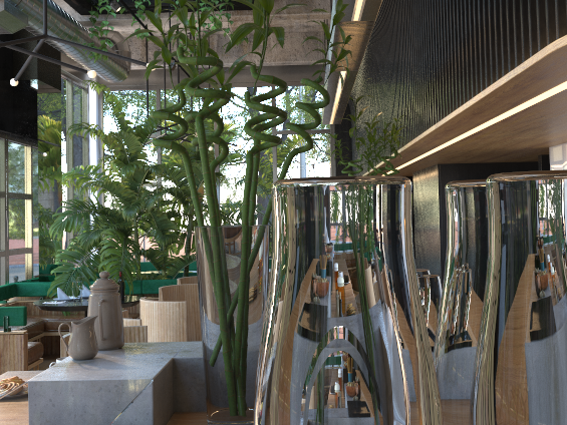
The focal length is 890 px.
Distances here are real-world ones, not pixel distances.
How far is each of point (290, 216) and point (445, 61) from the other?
4194mm

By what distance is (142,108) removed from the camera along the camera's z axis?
14.9 metres

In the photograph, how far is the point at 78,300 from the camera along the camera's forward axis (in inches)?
351

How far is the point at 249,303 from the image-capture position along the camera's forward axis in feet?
7.50

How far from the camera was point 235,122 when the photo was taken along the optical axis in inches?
586

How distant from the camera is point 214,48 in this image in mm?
13999

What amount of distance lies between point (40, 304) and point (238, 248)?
7042mm

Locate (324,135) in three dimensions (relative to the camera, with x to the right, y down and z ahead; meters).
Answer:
(0.68, -1.28, 14.83)

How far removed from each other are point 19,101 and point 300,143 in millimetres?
5412

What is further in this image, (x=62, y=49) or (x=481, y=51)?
(x=62, y=49)

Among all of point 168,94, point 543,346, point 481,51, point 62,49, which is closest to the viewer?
point 543,346

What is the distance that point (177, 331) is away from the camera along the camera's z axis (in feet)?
16.4

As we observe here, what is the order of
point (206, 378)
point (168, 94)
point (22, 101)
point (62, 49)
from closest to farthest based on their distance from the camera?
1. point (206, 378)
2. point (62, 49)
3. point (22, 101)
4. point (168, 94)

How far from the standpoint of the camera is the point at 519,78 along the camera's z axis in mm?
2937

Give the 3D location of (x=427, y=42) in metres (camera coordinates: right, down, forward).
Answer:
(0.84, -1.00, 5.20)

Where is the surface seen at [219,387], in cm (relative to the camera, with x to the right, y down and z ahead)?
(-16, 44, 229)

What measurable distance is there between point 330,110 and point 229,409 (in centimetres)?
418

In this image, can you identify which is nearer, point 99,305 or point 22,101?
point 99,305

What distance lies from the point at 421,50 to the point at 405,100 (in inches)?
40.3

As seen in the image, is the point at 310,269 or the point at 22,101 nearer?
the point at 310,269

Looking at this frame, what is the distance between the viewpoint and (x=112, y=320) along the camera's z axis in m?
2.70

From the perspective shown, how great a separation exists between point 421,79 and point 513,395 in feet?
17.0

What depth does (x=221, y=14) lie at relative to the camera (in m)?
10.0
